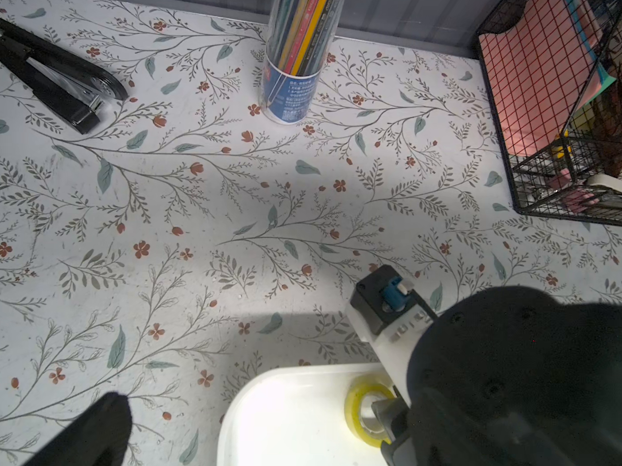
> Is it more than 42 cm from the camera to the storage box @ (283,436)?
No
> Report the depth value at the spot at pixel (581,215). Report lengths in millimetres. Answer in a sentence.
The depth of the spot at pixel (581,215) is 456 mm.
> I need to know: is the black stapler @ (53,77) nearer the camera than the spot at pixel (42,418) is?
No
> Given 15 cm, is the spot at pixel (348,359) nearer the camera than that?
No
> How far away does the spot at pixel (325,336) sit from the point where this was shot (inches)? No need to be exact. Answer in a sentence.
The spot at pixel (325,336) sits 12 in from the camera.
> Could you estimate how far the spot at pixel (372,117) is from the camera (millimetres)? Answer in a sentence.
The z-distance from the camera to the spot at pixel (372,117) is 426 mm.
